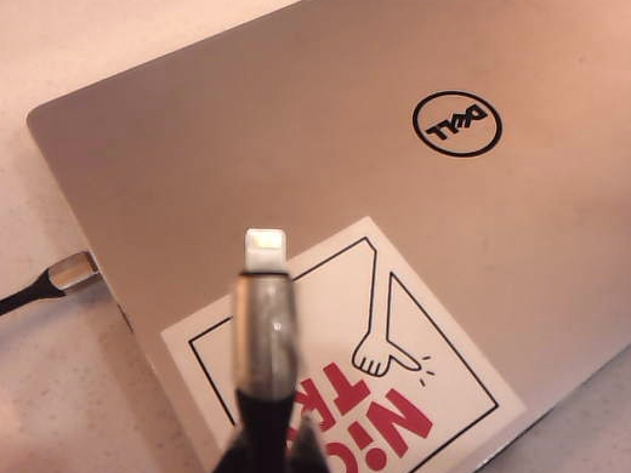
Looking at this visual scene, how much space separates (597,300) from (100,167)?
205 millimetres

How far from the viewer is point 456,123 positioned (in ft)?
0.812

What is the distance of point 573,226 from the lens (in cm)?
21.9

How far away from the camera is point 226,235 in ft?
0.713

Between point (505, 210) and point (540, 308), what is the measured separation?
43mm

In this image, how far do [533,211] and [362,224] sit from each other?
71mm

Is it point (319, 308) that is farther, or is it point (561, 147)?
point (561, 147)

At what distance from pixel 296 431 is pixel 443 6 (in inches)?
9.04

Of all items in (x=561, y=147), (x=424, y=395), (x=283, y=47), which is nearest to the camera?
(x=424, y=395)

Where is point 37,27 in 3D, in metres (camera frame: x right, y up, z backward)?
(-0.157, 0.118, -0.313)

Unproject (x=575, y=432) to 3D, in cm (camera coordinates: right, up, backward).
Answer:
(9.4, -7.1, -20.0)

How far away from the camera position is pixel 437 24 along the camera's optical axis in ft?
0.926

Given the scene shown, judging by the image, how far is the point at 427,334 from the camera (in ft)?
0.644

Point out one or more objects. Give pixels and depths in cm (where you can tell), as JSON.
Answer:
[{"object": "red-lettered white sticker", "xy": [350, 374], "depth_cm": 18.9}, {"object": "silver-grey laptop", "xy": [418, 228], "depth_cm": 21.9}, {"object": "black charging cable", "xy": [265, 337]}]

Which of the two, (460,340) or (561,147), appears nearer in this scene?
(460,340)

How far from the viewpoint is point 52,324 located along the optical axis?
22.2 centimetres

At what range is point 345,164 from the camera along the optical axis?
0.235m

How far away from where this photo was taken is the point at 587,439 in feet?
0.650
